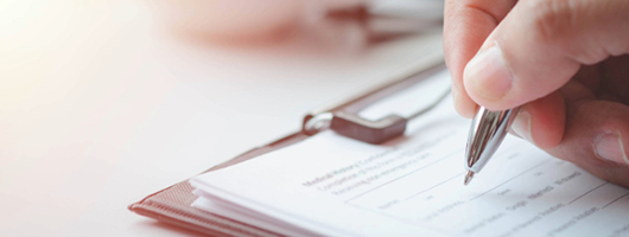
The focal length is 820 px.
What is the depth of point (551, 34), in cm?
28.9
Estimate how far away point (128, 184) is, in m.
0.34
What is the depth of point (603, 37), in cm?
28.8
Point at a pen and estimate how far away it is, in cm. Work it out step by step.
Location: (485, 138)
Endpoints: (463, 183), (501, 110)
Span in pixels = √((501 − 463)² + (183 − 110)²) = 82 px
True span ≈ 3.1 cm
Distance = focal length × true span ÷ span in pixels = 820 × 3.1 ÷ 82 = 31.0 cm
